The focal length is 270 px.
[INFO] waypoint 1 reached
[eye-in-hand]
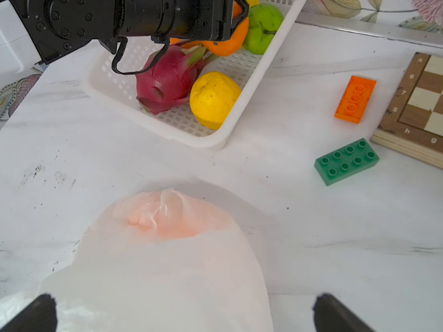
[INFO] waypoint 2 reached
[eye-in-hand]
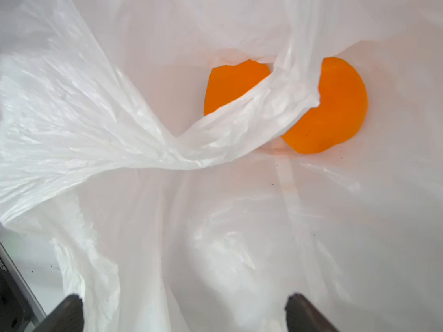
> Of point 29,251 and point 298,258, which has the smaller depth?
Point 298,258.
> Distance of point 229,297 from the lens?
9.0 in.
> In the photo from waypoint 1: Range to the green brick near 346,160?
14.3 in.
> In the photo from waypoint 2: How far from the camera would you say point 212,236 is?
9.8 in.
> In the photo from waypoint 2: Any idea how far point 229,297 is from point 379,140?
6.9 in.
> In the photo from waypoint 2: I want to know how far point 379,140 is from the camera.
9.5 in.
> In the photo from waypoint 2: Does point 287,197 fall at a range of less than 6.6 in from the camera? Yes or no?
No.
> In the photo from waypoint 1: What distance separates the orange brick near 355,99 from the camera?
15.8 in.
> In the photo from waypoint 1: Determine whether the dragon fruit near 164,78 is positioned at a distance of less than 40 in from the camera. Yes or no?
Yes.
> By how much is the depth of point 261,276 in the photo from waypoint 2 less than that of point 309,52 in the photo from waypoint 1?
8.8 in.
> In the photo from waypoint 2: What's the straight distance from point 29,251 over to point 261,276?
11.8 in.
